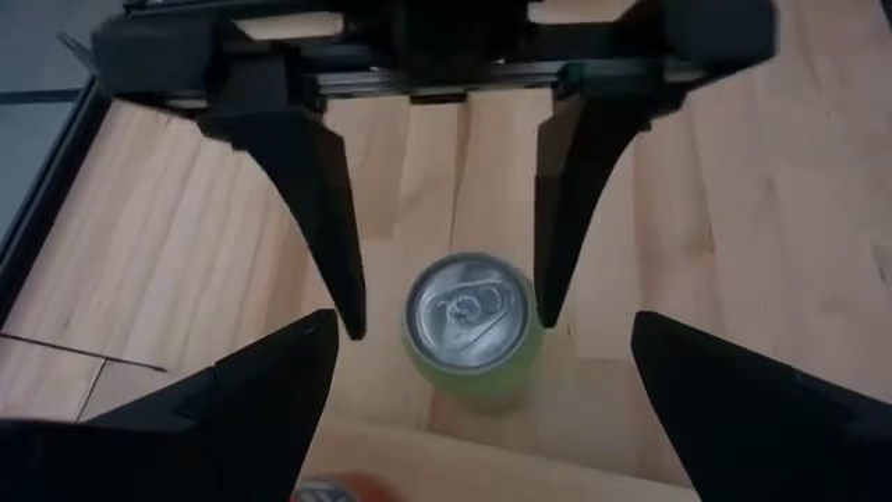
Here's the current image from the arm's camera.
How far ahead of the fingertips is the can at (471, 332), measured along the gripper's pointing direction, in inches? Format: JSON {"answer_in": 2.7}
